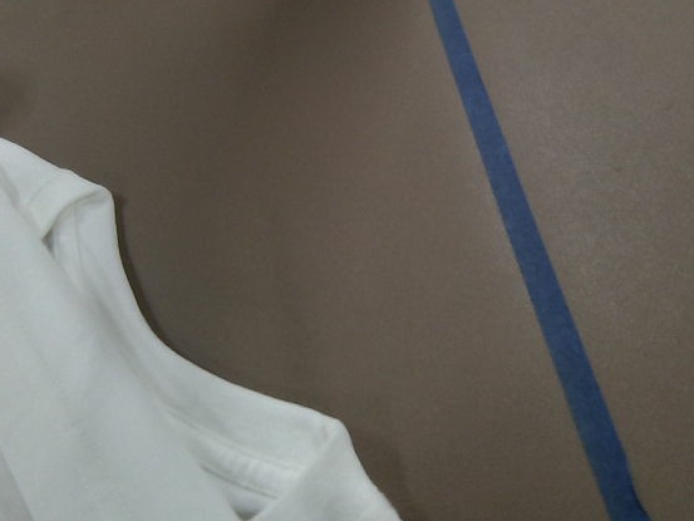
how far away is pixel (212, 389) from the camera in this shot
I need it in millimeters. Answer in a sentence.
Pixel (212, 389) sits about 191 mm away.

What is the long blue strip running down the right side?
It looks like a strip of blue tape stuck to the surface.

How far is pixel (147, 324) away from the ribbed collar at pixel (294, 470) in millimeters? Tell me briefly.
80 mm or so.

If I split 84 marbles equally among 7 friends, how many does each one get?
12 marbles

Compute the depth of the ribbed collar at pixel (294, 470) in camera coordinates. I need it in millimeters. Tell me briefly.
173 mm, roughly.

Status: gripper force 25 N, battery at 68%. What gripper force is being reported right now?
The reported gripper force is 25 N.

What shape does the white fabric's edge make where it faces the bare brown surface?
It makes a scooped, inward curve.

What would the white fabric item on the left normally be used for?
Wearing on the upper body

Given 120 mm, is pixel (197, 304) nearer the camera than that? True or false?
False.

